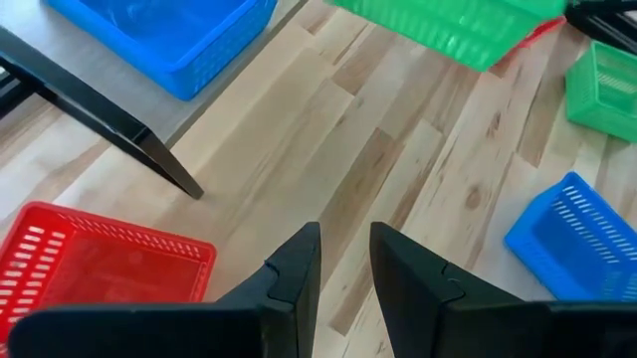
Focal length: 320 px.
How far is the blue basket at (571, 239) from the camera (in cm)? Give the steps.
Real size ≈ 12.3 cm
Edges: (547, 287), (619, 215)
Size in the image = √((619 - 547)² + (287 - 215)²) = 102 px
Depth = focal length · real size / size in the image = 320 · 12.3 / 102 = 38.6 cm
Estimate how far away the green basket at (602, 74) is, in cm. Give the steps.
Real size ≈ 12.6 cm
Edges: (601, 43), (601, 130)
Size in the image = 130 - 43 = 87 px
Depth = focal length · real size / size in the image = 320 · 12.6 / 87 = 46.3 cm
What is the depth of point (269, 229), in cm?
34.4
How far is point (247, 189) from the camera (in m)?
0.35
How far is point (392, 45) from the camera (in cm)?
45.4
